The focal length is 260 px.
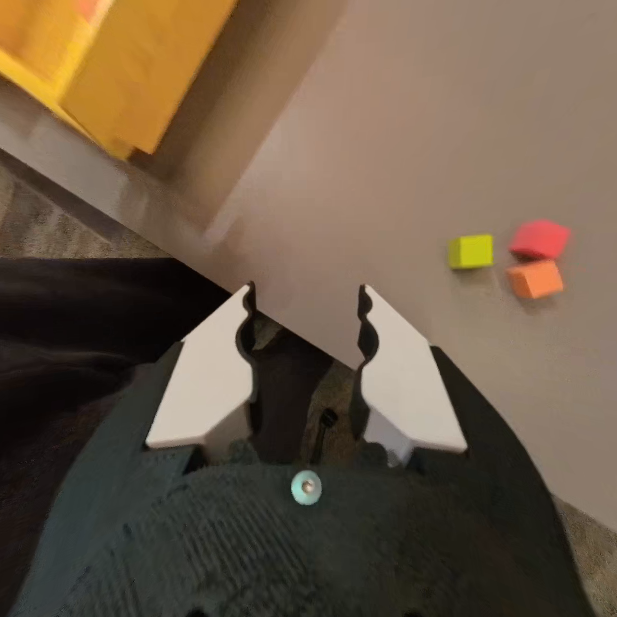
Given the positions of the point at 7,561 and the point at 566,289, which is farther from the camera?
the point at 566,289

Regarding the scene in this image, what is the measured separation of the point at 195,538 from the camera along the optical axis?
1.71 inches

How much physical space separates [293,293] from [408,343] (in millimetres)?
192

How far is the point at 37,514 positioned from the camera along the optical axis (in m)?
0.161

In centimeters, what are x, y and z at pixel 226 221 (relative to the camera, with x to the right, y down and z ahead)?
(-8.7, -9.2, 27.5)

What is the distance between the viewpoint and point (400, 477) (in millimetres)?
51

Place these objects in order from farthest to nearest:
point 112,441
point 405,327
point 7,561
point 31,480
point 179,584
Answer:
1. point 31,480
2. point 7,561
3. point 405,327
4. point 112,441
5. point 179,584

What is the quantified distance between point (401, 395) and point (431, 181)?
9.54 inches

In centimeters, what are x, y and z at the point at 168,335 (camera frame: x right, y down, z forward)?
(-21.2, 4.1, 39.2)

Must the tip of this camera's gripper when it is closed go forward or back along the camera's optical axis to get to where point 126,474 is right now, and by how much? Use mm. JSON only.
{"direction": "back", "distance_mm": 97}

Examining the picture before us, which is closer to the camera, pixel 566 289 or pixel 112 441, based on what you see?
pixel 112 441

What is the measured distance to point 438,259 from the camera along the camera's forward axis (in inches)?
9.95

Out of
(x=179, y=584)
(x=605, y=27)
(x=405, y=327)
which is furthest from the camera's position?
(x=605, y=27)

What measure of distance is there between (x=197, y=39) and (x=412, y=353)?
32.9 cm

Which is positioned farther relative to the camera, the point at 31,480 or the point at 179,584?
the point at 31,480

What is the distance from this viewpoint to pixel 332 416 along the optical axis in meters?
1.016

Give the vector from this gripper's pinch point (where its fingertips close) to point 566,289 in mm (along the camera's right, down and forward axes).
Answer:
(240, -4, 88)

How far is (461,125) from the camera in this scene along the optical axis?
0.236 m

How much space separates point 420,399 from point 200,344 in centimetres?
7.2

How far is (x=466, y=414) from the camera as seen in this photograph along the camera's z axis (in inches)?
2.66

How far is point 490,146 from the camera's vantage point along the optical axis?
0.235m

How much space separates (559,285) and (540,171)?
10.4cm

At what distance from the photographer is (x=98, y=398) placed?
23.0 centimetres

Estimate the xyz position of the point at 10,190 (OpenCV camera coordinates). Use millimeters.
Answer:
(-1249, -496, 1083)

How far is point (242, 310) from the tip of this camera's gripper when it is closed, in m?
0.055

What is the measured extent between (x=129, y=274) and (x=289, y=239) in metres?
0.284

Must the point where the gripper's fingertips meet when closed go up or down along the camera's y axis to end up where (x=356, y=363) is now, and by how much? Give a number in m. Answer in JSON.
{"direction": "down", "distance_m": 0.073}
